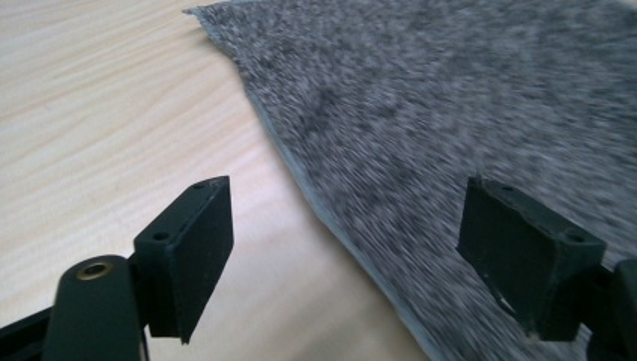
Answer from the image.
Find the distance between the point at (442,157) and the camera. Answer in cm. The depth is 16.9 centimeters.
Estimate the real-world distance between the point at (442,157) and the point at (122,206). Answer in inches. Just about 6.5 inches.
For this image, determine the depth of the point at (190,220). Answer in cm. That's 7.4 centimeters.
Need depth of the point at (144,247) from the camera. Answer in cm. Estimated at 6.4 centimeters.
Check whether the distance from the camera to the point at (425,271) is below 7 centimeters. no
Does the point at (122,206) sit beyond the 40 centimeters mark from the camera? no
